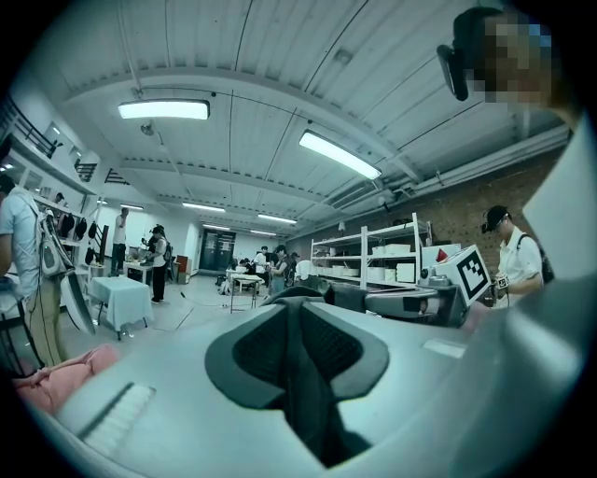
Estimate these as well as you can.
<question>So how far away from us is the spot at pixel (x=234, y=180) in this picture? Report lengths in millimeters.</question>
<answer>2673 mm</answer>
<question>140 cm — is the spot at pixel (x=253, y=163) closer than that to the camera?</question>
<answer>No</answer>
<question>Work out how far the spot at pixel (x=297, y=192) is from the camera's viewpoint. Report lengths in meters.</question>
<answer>3.205 m</answer>
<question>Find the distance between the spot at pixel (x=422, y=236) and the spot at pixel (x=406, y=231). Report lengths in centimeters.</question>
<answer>35.3 cm</answer>
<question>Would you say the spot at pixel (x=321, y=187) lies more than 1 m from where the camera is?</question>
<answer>Yes</answer>
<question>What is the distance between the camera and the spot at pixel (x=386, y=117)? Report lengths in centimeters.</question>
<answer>120.5 cm</answer>
